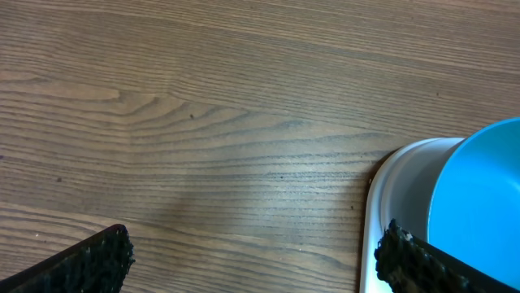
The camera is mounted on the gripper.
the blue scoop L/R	Right
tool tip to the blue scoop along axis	3.7 inches
